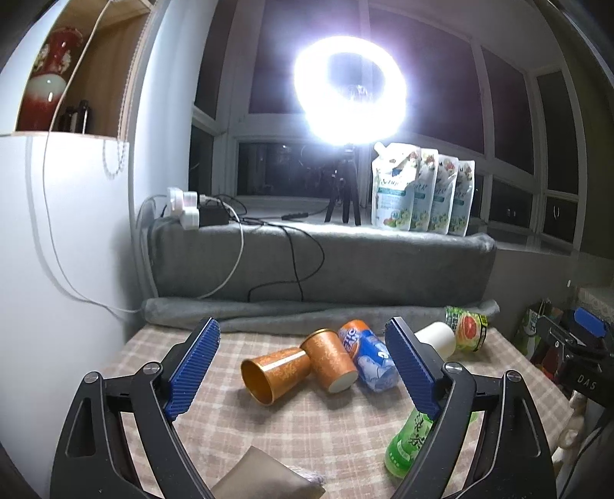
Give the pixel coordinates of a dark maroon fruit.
Can't see any dark maroon fruit.
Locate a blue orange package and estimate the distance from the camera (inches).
(370,361), 11.8 inches
